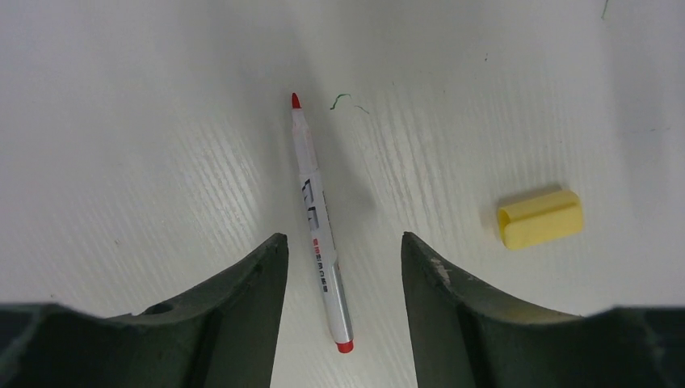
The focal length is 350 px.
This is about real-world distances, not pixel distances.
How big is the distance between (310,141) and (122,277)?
11.4 cm

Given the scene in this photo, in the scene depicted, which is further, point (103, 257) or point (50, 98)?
point (103, 257)

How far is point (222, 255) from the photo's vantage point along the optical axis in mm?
172

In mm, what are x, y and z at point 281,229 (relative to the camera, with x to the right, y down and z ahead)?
(-33, 17, 172)

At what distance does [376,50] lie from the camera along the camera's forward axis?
0.156m

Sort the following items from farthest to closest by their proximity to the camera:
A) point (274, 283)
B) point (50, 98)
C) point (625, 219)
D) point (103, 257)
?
point (625, 219) > point (103, 257) > point (50, 98) > point (274, 283)

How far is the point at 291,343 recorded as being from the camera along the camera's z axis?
0.190 metres

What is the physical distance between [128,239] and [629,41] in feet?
0.850

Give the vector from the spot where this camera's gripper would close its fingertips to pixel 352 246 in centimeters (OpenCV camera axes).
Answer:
(0.4, 0.8, 3.0)

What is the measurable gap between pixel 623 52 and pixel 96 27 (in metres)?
0.238

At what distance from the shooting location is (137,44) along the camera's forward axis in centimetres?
14.4

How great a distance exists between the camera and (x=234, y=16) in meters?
0.146

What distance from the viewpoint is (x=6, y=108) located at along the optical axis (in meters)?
0.145

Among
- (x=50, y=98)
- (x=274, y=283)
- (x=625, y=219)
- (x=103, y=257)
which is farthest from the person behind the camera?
(x=625, y=219)

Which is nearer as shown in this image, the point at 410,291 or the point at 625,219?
the point at 410,291

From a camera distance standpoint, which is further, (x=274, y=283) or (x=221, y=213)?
(x=221, y=213)

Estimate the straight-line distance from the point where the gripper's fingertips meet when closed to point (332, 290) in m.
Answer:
0.046

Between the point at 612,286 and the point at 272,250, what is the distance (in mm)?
205

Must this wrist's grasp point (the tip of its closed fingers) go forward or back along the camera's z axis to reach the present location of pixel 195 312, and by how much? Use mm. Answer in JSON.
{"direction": "back", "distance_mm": 80}

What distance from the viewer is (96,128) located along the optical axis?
0.151m

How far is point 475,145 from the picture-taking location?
17.2 centimetres

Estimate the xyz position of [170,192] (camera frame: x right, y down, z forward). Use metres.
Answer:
(-0.083, -0.001, 0.161)

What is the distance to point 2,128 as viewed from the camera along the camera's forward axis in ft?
0.480

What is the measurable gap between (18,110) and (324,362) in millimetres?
187

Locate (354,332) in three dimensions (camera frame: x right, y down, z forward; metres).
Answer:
(0.003, 0.076, 0.193)

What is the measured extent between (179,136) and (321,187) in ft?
0.222

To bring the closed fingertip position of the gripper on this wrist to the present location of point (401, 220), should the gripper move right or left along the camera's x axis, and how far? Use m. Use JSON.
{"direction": "right", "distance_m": 0.029}
